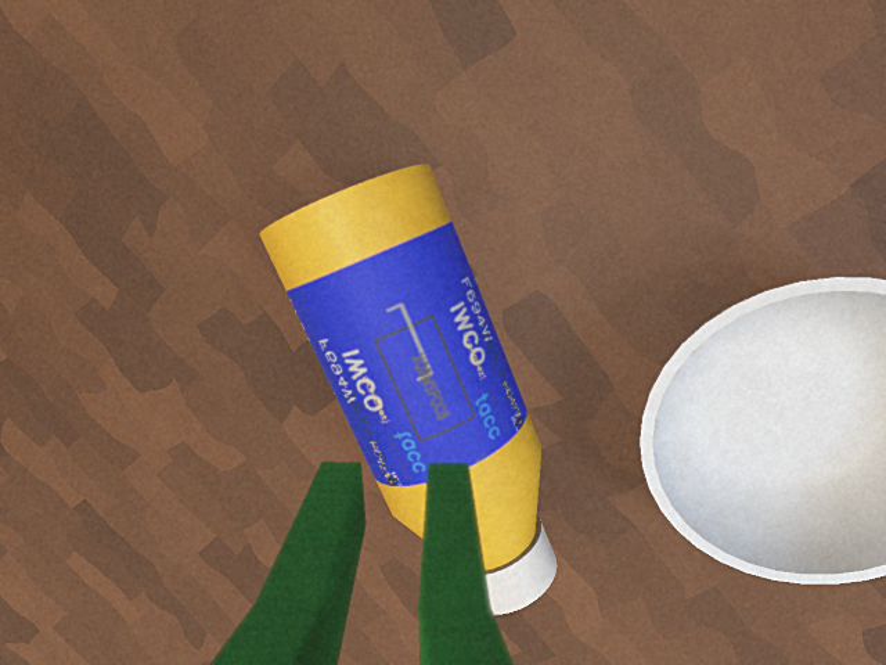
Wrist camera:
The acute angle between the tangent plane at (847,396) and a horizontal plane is 0°.
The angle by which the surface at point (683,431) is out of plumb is 49°.
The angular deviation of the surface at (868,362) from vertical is 69°.
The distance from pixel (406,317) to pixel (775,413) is 108 mm.
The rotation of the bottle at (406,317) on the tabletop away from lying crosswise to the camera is 67°.
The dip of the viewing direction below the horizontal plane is 69°.
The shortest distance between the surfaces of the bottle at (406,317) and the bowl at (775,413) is 26 mm.
